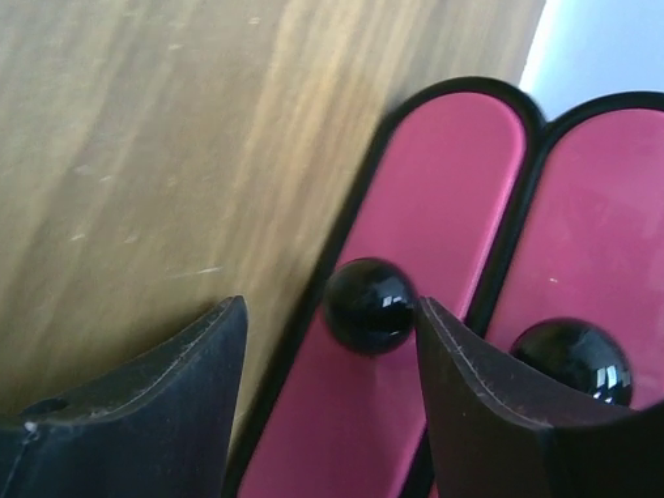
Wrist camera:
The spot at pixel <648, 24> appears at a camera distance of 13.1 inches.
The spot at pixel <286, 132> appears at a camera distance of 6.3 inches.
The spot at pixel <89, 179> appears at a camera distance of 4.4 inches.
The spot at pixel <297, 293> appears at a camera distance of 7.3 inches.
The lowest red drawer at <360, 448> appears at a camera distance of 6.2 inches.
